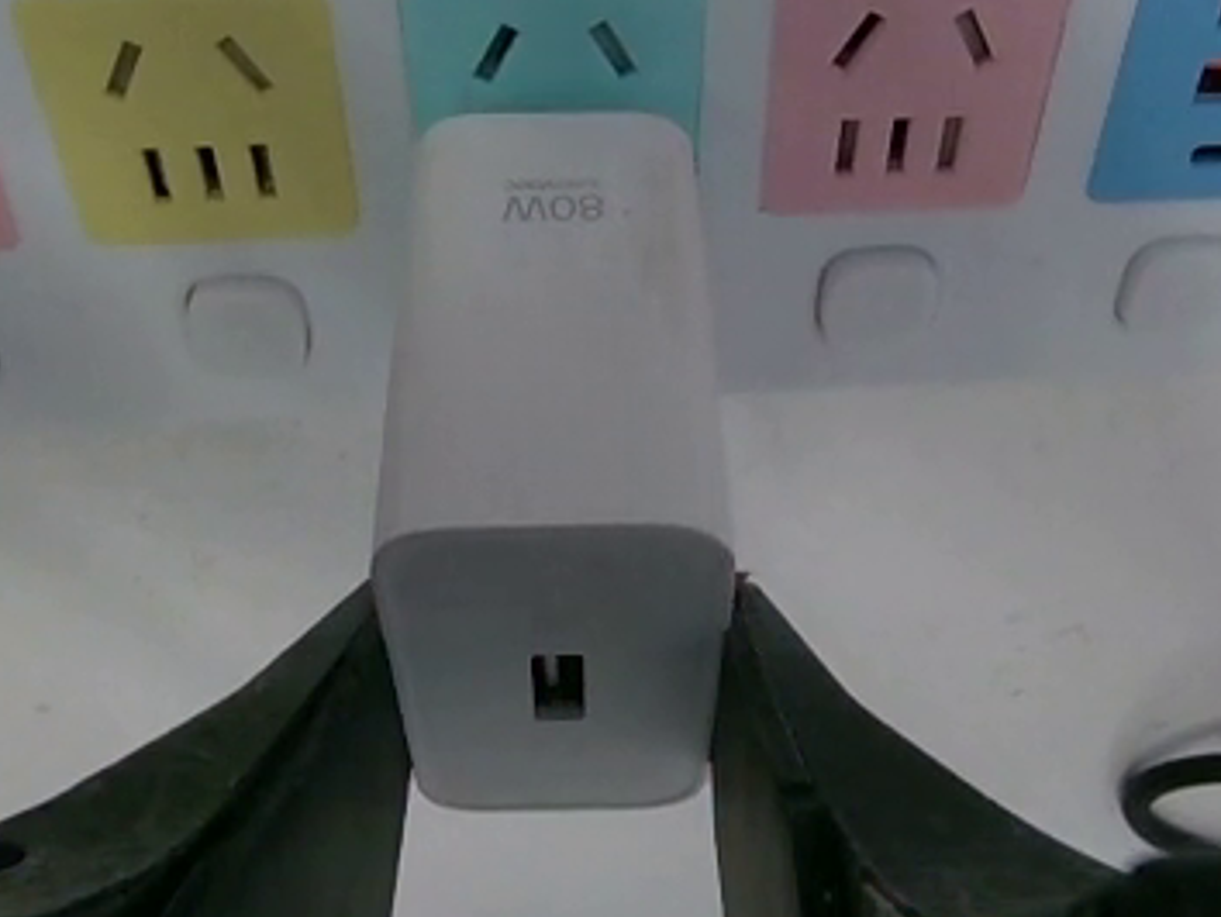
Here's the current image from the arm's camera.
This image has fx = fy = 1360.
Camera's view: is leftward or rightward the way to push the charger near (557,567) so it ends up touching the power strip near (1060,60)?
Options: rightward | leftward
rightward
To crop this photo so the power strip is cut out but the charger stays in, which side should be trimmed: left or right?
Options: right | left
right
